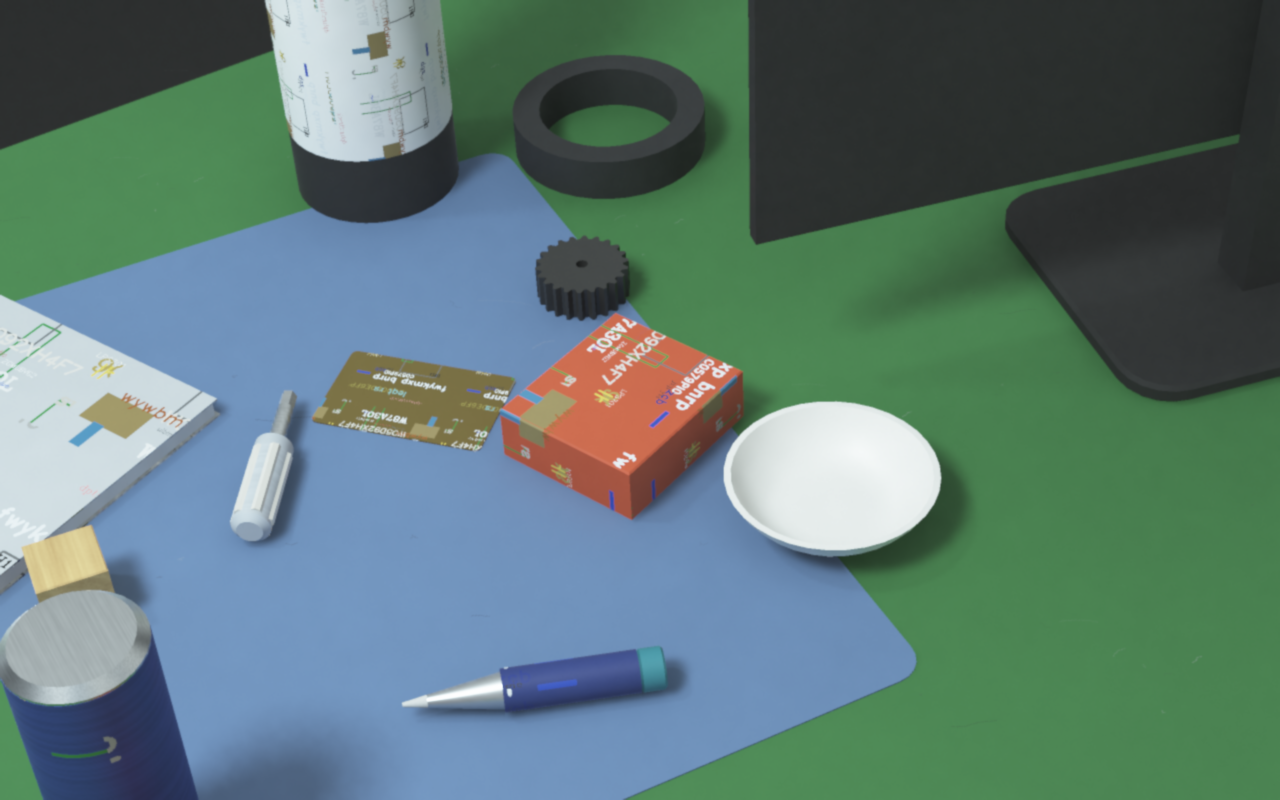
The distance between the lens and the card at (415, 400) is 1032 mm.
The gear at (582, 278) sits 1070 mm from the camera.
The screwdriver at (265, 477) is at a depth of 968 mm.
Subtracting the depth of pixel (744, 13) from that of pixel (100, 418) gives -272 mm.
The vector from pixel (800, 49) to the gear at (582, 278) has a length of 204 mm.
